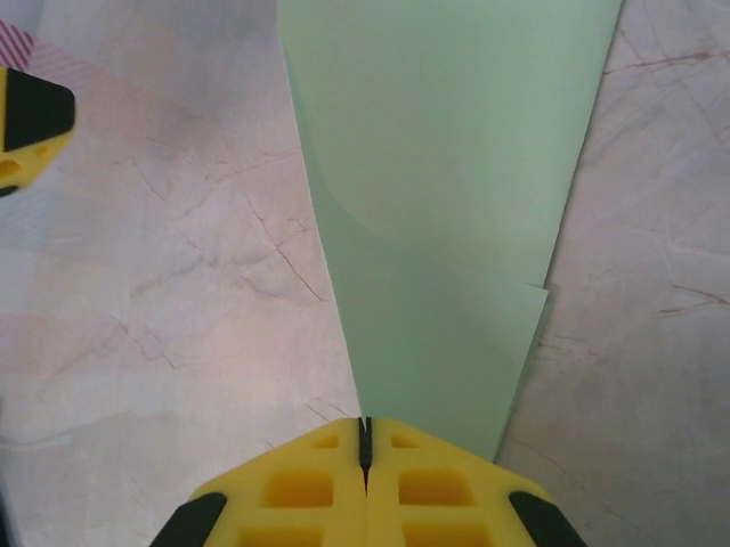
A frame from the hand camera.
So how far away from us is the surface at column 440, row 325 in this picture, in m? Looks like 0.110 m.
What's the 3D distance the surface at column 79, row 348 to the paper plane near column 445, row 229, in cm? Around 24.1 cm, point to point.
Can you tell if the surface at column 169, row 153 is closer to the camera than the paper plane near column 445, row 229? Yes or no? No.
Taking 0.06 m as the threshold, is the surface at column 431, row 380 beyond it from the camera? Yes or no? Yes.
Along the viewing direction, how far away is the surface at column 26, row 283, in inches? Its depth is about 13.9 in.
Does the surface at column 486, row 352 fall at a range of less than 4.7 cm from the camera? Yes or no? No.
